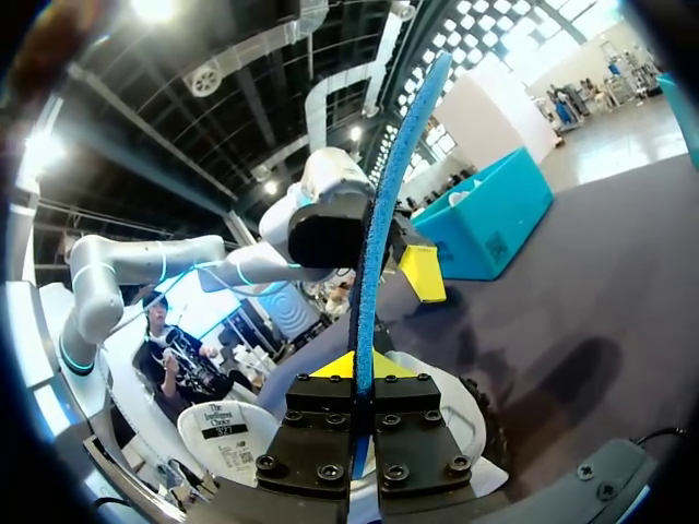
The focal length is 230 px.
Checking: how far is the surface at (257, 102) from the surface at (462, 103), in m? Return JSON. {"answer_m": 4.64}
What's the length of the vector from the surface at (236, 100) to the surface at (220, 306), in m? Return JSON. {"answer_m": 4.01}
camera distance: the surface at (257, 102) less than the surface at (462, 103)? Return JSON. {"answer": true}
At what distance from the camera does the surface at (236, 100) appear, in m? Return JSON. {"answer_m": 3.07}
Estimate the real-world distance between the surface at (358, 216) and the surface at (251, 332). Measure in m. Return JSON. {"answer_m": 4.52}
